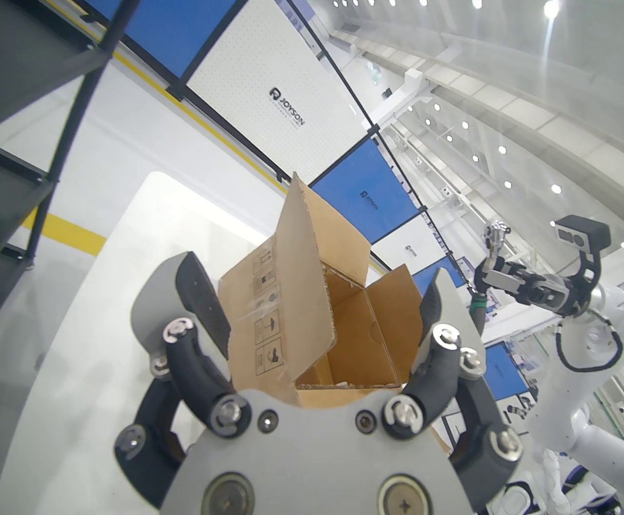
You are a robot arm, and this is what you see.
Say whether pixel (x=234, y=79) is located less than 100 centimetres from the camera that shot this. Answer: no
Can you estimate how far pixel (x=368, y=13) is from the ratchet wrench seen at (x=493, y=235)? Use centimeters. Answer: Looks like 863 centimetres.
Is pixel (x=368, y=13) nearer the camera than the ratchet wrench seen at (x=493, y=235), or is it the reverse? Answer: Should be the ratchet wrench seen at (x=493, y=235).
